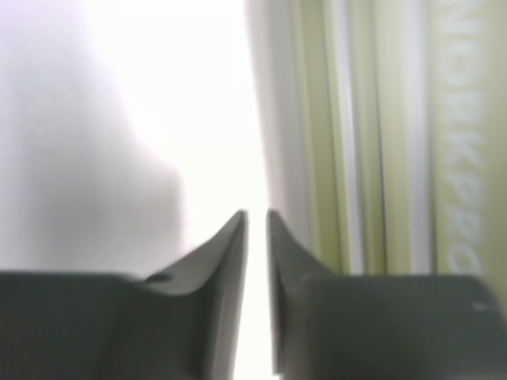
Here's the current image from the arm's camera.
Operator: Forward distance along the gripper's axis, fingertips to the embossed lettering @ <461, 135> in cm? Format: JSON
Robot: {"result_cm": 2.0}
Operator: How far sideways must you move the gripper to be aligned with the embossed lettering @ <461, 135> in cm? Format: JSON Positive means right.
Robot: {"right_cm": 8.6}
